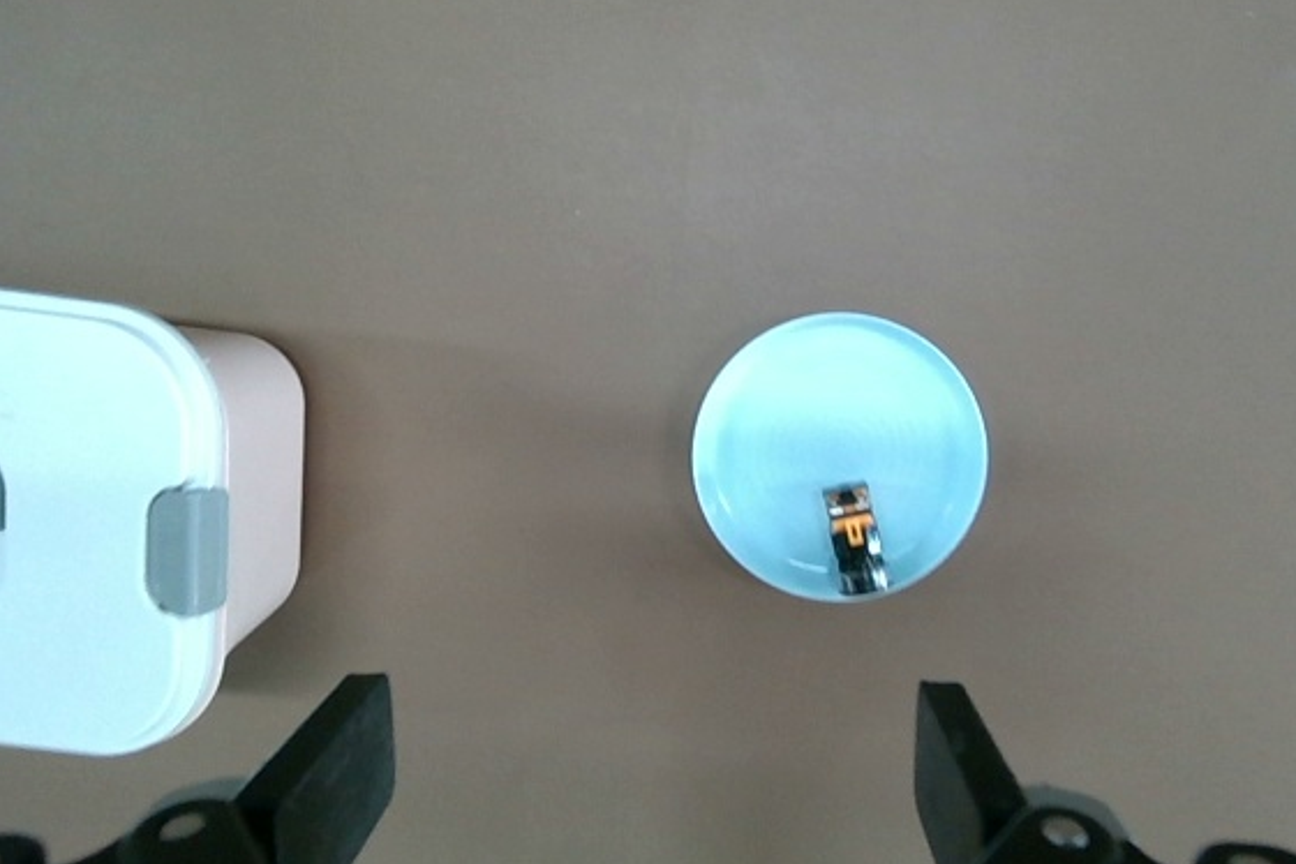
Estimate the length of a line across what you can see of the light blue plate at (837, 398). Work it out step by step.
Physical span ≈ 18.3 cm
Edge pixels: (694, 457), (985, 457)
Span in the image = 985 − 694 = 291 px
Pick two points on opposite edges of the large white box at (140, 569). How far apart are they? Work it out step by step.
Physical span ≈ 22.6 cm
Edge pixels: (140, 313), (140, 747)
Span in the image = 747 − 313 = 434 px
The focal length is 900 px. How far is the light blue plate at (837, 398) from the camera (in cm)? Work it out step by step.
Distance = focal length × physical span / span in the image = 900 × 18.3 / 291 = 56.6 cm
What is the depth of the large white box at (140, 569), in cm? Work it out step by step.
Distance = focal length × physical span / span in the image = 900 × 22.6 / 434 = 46.9 cm
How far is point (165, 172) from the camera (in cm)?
58.5
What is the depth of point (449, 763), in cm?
62.7
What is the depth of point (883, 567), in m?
0.573
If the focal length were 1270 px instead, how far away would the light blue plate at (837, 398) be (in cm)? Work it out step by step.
Distance = focal length × physical span / span in the image = 1270 × 18.3 / 291 = 79.9 cm
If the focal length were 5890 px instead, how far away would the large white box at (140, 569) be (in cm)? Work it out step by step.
Distance = focal length × physical span / span in the image = 5890 × 22.6 / 434 = 306.7 cm
